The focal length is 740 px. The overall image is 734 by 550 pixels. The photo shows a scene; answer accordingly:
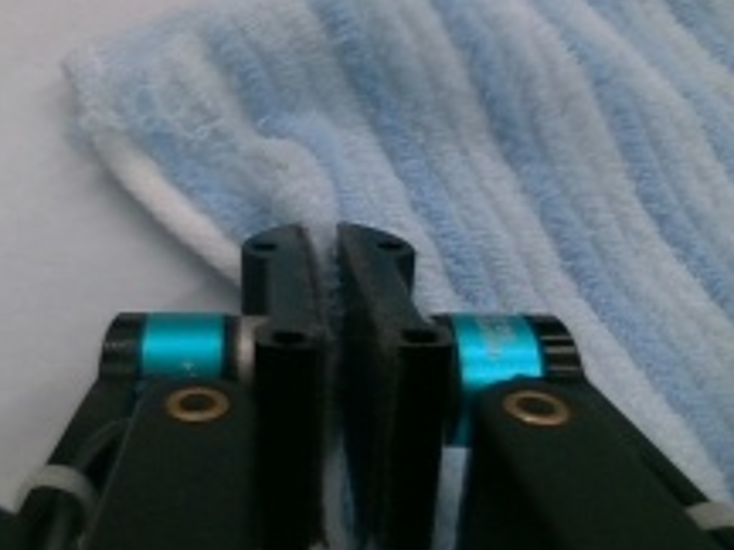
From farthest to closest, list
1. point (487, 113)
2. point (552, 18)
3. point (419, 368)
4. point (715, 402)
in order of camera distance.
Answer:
point (552, 18)
point (487, 113)
point (715, 402)
point (419, 368)

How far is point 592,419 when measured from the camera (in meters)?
0.07

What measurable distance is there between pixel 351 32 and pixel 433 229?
0.141 feet

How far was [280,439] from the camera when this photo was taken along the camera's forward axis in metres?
0.08

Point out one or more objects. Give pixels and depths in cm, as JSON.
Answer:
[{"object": "towel", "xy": [630, 103], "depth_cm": 13.3}]

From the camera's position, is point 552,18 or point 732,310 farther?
point 552,18

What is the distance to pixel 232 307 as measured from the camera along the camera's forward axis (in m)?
0.10

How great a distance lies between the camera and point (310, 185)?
4.18 inches

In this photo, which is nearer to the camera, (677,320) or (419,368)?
(419,368)

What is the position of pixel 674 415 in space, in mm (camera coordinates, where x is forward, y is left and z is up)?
(101, -38, -18)

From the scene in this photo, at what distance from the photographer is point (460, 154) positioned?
12.0 centimetres

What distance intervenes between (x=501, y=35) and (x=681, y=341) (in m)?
0.06

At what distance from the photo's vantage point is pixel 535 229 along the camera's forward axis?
11.4cm

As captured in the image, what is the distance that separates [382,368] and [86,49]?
0.09m

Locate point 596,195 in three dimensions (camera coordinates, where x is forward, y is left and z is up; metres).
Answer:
(0.120, -0.035, 0.012)

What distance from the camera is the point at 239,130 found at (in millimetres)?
113

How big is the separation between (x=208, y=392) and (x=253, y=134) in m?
0.05

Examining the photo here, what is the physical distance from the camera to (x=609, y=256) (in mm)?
112
